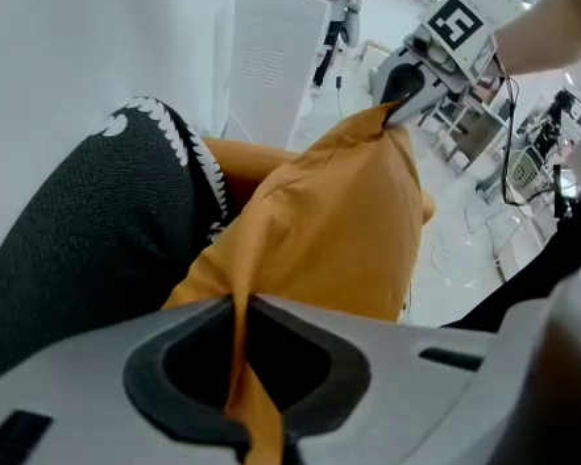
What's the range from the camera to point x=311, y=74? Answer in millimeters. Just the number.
562
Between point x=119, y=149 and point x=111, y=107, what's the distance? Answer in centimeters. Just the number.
8.5
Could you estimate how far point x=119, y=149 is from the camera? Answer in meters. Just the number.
0.162
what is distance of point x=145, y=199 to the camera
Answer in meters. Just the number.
0.209
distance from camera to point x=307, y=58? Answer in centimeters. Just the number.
49.0
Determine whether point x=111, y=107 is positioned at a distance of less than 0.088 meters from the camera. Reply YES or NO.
NO
